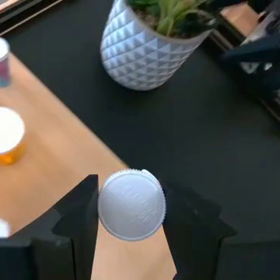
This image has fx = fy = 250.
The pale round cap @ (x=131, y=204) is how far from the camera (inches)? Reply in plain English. The pale round cap @ (x=131, y=204) is at a depth of 3.7 in.
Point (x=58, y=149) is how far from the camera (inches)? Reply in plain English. Point (x=58, y=149) is at a depth of 11.7 in.
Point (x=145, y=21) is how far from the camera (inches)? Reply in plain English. Point (x=145, y=21) is at a depth of 11.9 in.
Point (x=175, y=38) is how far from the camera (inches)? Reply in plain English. Point (x=175, y=38) is at a depth of 12.3 in.
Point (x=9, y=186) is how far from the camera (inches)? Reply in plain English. Point (x=9, y=186) is at a depth of 10.4 in.
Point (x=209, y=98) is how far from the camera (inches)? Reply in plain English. Point (x=209, y=98) is at a depth of 18.8 in.
